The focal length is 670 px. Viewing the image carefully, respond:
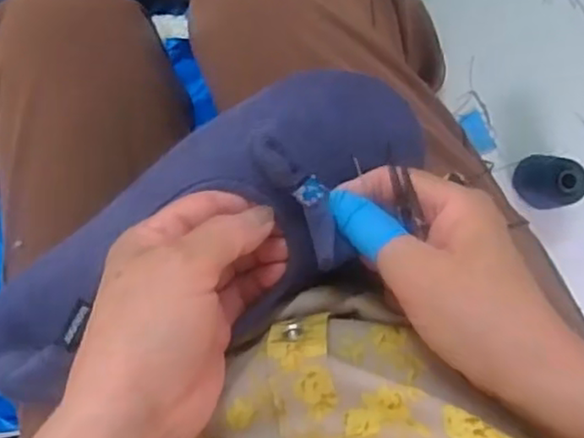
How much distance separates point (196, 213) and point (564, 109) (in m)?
0.681

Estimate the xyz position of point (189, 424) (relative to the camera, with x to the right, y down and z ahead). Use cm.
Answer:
(-4.2, 8.4, 27.2)

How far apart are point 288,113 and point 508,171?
598 millimetres

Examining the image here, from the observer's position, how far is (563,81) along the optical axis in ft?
2.772

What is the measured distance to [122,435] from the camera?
0.248 m

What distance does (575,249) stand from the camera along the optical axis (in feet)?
2.828

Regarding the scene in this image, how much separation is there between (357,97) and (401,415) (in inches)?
5.82

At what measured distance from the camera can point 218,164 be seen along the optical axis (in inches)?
13.08

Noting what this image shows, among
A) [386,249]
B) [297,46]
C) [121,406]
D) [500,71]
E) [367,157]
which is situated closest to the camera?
[121,406]

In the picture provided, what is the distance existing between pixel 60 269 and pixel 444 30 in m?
0.640

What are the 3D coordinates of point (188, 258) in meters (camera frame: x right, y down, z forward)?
(-0.041, 0.016, 0.267)

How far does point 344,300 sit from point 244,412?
0.076 meters

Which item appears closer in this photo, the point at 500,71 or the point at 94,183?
the point at 94,183

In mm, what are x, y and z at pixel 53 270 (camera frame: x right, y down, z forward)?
(-125, 27, 354)

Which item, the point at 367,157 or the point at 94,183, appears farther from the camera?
the point at 94,183

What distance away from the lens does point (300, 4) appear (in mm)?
373

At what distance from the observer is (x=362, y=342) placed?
12.99 inches

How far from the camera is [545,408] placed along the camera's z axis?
0.271 meters

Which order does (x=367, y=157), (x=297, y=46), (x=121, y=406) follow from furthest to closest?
(x=297, y=46)
(x=367, y=157)
(x=121, y=406)

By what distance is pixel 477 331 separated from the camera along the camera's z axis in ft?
0.891

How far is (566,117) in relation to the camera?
84.7cm

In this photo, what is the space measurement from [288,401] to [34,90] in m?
0.228

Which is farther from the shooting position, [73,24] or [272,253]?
[73,24]
